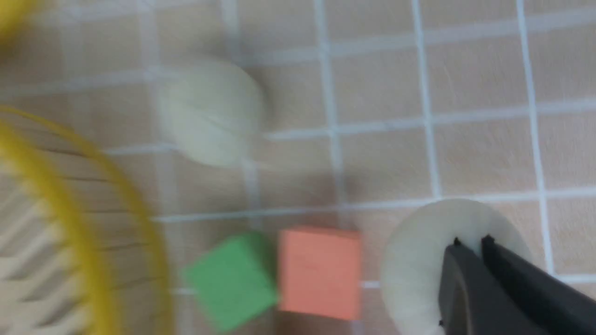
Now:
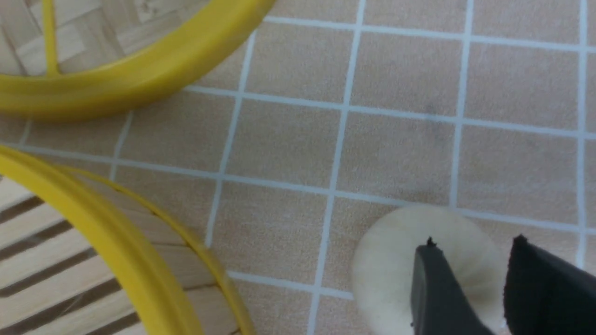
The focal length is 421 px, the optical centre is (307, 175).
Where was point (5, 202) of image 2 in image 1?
out of view
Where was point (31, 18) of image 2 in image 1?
out of view
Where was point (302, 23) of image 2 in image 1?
out of view
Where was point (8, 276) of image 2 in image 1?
out of view
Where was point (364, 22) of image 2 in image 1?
out of view
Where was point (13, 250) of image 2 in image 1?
out of view
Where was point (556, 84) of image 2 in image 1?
out of view
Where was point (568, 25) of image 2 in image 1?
out of view
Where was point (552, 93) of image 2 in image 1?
out of view
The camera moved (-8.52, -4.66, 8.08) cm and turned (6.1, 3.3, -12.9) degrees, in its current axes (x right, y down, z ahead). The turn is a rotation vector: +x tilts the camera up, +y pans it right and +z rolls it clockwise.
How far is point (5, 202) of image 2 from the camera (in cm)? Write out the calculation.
Match in image 1: out of view, so can't triangulate
Depth by eye: about 15.9 cm
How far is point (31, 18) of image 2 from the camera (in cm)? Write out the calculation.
Match in image 1: out of view, so can't triangulate
Depth by eye: about 18.1 cm
